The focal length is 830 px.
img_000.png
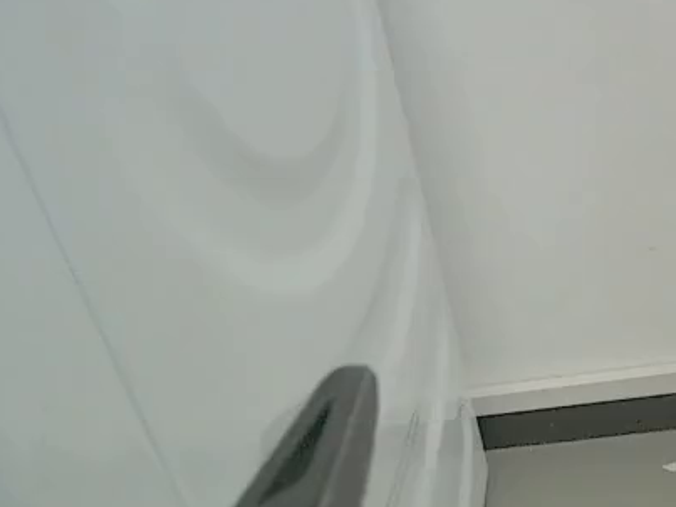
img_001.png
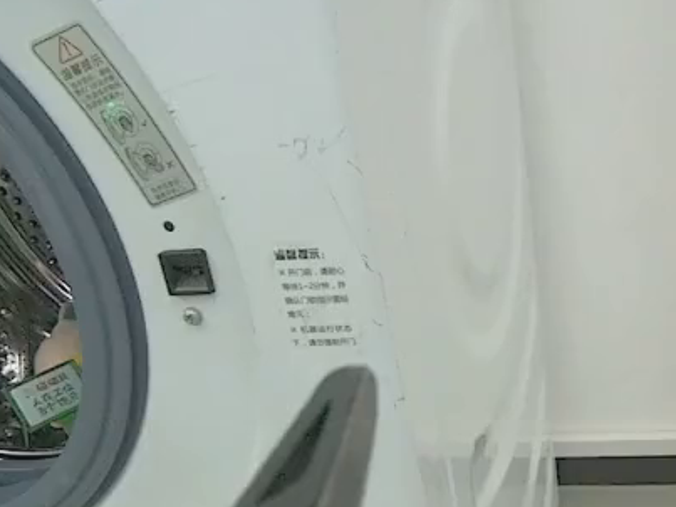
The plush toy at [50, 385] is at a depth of 65.5 cm.
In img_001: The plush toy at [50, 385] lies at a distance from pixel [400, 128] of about 38.2 cm.
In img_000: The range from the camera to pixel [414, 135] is 67.7 cm.
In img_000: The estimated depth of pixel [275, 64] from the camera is 40.2 cm.
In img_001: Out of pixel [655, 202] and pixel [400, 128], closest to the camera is pixel [400, 128].
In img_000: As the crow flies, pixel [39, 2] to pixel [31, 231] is 6.4 cm.
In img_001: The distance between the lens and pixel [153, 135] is 39.0 cm.
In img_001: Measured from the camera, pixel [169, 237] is 40.7 cm away.
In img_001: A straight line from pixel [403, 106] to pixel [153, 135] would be 11.3 cm long.
